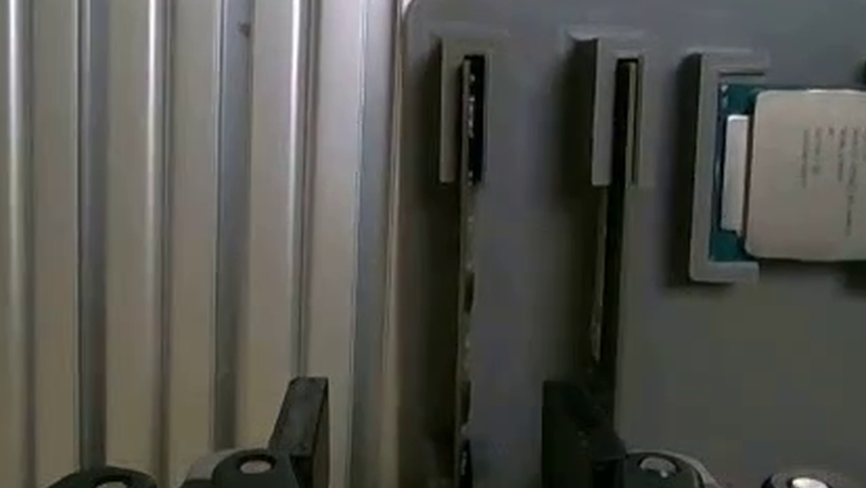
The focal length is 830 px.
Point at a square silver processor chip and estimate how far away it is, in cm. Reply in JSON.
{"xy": [827, 149], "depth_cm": 20.0}
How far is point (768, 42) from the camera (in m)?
0.213
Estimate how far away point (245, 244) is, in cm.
23.6
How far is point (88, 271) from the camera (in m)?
0.239
